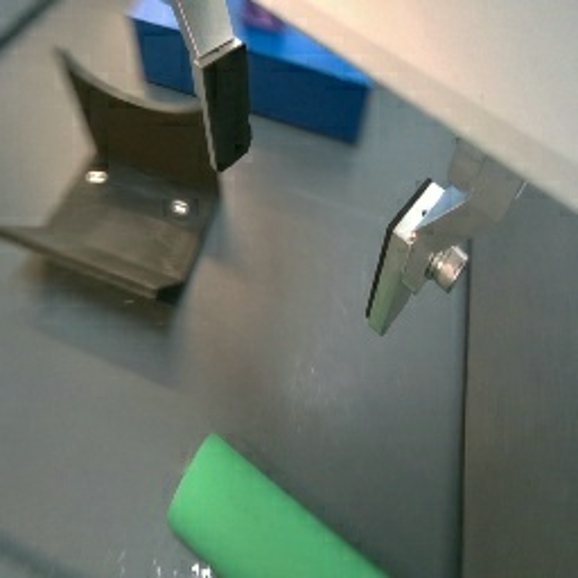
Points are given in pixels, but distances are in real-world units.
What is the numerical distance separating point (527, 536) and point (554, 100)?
0.615 ft

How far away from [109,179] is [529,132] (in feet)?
1.007

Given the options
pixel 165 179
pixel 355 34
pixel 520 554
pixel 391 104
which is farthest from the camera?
pixel 391 104

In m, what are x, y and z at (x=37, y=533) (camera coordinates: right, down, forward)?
(-0.138, 0.104, 0.196)

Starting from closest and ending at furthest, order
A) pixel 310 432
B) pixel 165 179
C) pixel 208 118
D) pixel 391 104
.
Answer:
pixel 208 118 → pixel 310 432 → pixel 165 179 → pixel 391 104

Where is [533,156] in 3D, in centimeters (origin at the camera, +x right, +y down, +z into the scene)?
(4.5, -1.8, 6.2)

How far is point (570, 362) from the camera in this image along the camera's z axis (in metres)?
0.199

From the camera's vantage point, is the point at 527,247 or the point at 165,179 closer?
the point at 527,247

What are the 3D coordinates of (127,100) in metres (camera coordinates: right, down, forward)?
(-0.116, -0.106, 0.263)

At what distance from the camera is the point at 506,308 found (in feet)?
0.791

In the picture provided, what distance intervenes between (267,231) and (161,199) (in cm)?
9.0

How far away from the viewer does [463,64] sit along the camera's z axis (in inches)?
2.51

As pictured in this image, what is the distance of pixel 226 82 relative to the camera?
150mm

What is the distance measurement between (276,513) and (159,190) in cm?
21.2

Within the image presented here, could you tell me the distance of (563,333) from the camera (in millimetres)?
208

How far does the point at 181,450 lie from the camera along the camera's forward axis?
21.8 centimetres

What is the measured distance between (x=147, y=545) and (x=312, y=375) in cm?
12.4

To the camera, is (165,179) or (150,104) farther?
(165,179)

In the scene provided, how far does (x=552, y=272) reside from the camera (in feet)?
0.753

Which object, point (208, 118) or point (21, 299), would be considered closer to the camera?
point (208, 118)

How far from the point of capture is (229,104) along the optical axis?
156 mm

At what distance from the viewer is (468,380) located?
0.784ft
